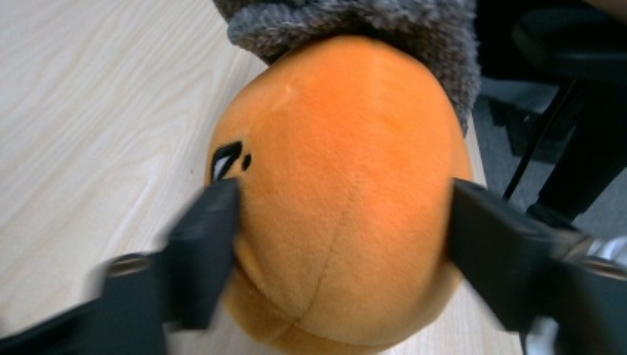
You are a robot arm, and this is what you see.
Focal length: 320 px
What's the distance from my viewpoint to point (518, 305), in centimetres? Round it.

7cm

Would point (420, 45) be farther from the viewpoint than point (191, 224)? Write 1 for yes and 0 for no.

1

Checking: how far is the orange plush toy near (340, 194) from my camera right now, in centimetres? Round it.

8cm

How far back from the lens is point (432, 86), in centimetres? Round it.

11cm

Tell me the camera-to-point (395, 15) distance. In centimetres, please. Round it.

11cm

